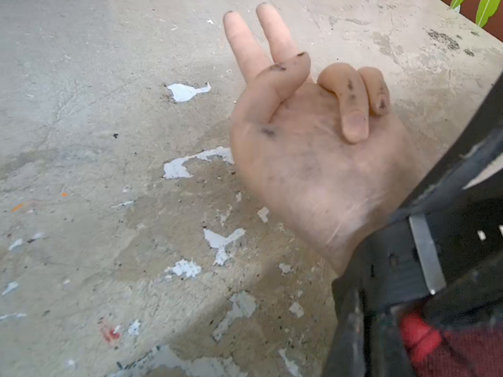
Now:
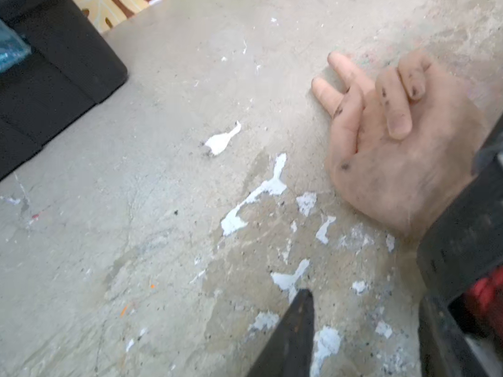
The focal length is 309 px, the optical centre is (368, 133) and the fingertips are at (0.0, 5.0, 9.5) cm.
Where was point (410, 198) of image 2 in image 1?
[349, 208]
